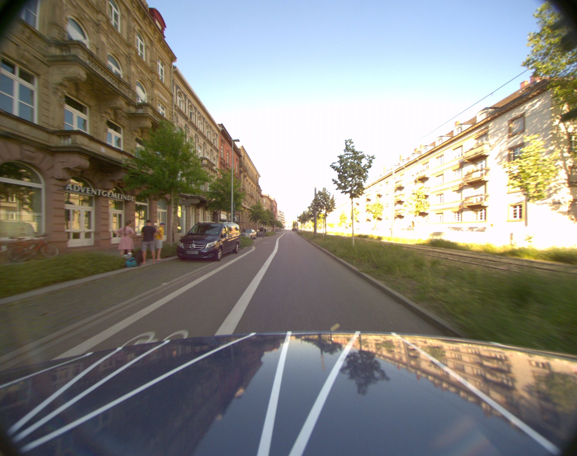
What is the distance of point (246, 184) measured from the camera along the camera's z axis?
50.1 meters

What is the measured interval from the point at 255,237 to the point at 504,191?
30.6 m

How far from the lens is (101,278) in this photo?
6244mm

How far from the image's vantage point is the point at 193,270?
8063 millimetres

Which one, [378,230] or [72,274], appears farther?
[378,230]

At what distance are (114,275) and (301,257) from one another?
7.86m

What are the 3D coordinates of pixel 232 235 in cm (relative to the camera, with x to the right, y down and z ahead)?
(-344, 29, 1211)

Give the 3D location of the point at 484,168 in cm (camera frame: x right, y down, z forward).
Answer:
(2403, -755, 2493)

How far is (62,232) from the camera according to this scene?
32.1 feet

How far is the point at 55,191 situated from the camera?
9.47 metres

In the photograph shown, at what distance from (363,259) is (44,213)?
576 inches

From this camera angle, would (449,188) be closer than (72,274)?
No

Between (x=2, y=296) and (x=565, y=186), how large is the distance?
118 feet

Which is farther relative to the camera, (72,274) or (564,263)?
(564,263)

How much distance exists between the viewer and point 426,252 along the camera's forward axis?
13.0 m

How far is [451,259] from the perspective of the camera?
10.3m

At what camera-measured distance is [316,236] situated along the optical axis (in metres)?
22.8

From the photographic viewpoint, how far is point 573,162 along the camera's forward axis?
19.2 m

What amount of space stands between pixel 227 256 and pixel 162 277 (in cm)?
518

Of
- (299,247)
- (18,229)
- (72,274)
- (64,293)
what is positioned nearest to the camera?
(64,293)

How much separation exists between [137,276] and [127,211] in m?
9.41

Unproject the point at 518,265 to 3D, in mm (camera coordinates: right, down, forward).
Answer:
(9707, 1502, 8584)

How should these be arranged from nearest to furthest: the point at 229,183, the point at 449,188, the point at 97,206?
1. the point at 97,206
2. the point at 229,183
3. the point at 449,188
